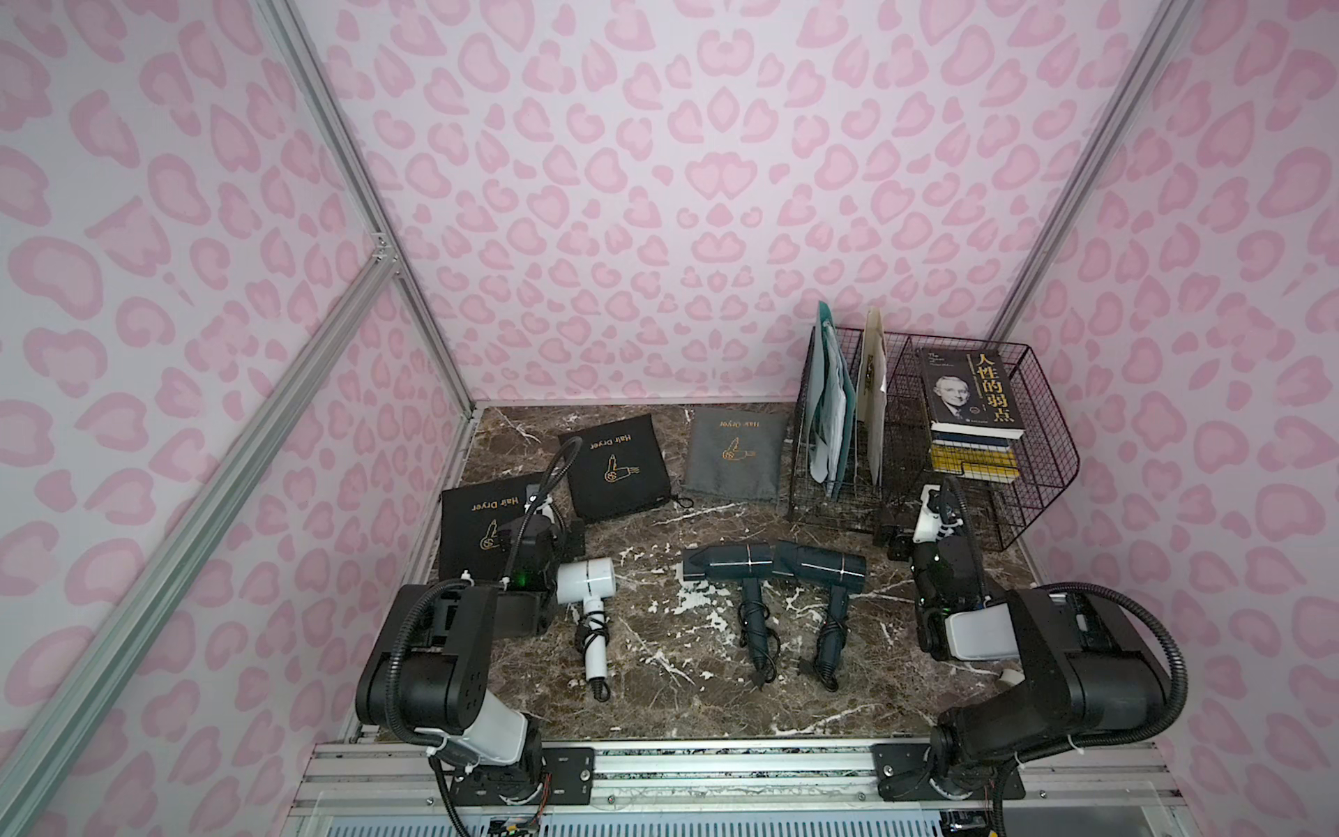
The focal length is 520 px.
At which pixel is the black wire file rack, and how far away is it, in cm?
(959, 437), 88.8 cm
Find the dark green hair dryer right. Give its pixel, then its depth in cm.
(844, 570), 89.3 cm
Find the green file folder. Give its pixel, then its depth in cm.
(832, 441), 92.1 cm
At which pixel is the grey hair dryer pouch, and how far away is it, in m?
(731, 453), 1.135 m
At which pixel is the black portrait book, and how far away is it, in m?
(966, 392), 0.935 m
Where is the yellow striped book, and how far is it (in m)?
(987, 457), 0.972 m
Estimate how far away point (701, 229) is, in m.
0.962
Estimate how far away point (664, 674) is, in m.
0.847
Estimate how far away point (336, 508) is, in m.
0.845
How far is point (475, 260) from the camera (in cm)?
99.8
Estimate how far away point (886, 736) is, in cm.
79.2
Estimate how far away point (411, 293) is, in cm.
101.1
